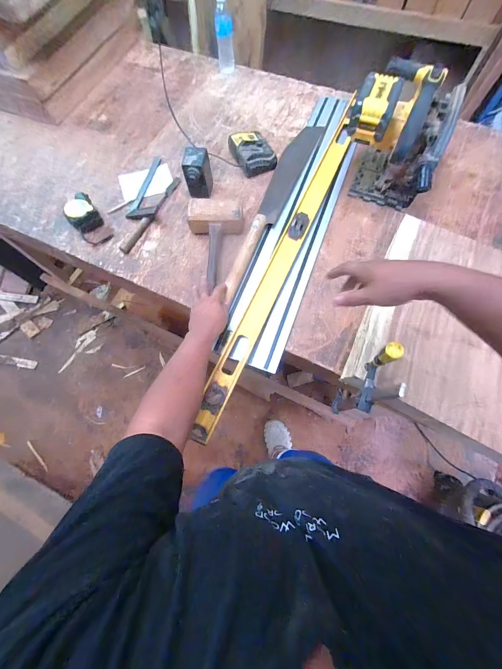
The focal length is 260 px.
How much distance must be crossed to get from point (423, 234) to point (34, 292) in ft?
6.721

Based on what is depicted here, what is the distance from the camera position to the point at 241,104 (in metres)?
0.935

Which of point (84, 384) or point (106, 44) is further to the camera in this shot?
point (84, 384)

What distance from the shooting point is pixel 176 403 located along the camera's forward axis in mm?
395

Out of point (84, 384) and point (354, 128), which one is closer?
point (354, 128)

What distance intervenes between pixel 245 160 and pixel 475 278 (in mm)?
723

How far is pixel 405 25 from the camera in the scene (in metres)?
1.389

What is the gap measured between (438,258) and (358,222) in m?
0.234

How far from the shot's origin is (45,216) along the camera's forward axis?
0.792m

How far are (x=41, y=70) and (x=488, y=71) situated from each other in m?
1.914

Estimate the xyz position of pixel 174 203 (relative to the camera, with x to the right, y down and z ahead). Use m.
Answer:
(-0.229, -0.392, 0.786)

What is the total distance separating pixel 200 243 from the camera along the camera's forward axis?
745mm

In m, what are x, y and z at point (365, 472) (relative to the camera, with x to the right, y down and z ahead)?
(0.565, 0.689, 1.268)

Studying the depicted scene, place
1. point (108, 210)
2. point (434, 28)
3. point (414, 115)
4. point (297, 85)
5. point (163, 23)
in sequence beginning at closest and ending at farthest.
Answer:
point (414, 115)
point (108, 210)
point (297, 85)
point (434, 28)
point (163, 23)

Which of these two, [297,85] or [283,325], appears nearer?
[283,325]

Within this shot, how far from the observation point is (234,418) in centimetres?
138.6

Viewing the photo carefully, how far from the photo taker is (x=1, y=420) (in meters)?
1.384

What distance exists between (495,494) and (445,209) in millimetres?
1217

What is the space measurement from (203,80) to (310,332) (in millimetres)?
1071

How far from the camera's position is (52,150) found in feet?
2.901

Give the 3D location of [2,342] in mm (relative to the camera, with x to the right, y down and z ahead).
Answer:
(-1473, 52, 1531)

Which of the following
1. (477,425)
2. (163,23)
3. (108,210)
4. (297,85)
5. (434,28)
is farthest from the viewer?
(163,23)

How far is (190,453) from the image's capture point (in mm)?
1288
